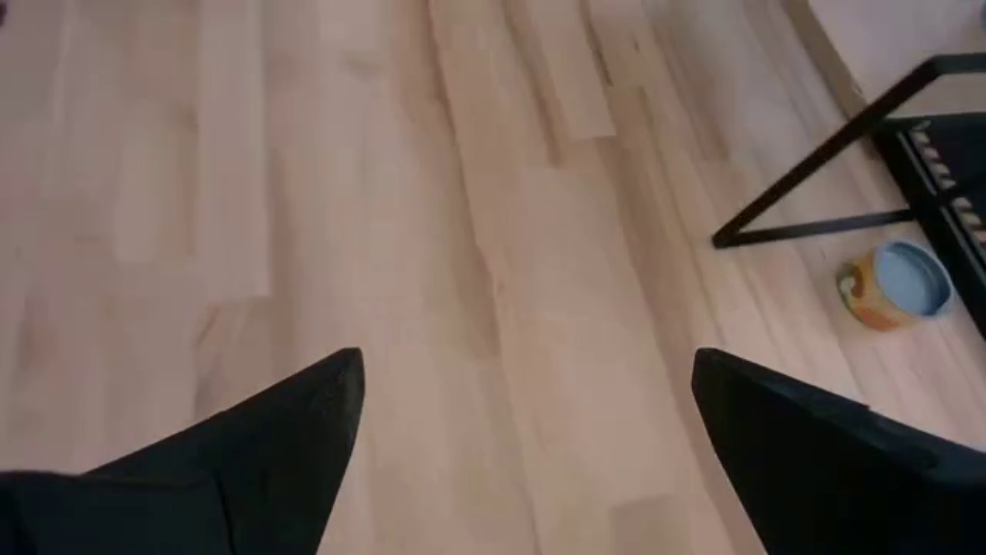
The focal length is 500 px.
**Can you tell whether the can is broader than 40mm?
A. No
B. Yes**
B

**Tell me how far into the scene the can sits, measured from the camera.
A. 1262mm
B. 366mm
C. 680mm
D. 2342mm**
B

